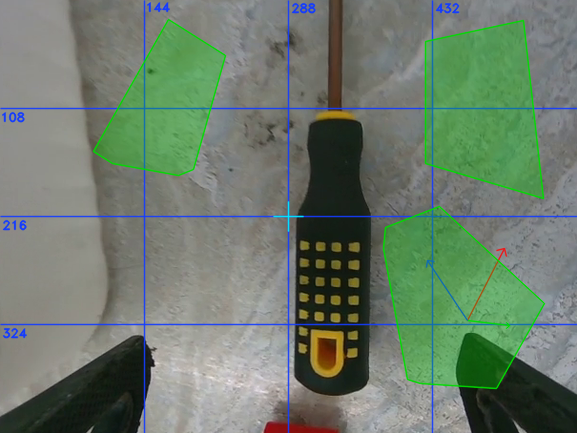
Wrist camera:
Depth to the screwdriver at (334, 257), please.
11.6 cm

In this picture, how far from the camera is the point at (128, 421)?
8.4 cm

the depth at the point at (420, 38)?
12.9 cm

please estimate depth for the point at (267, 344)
15.1 cm

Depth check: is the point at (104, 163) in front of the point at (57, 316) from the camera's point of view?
No

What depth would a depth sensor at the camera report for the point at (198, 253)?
15.5 cm

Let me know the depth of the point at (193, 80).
15.0 cm

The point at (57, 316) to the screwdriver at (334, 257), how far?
9.8 cm

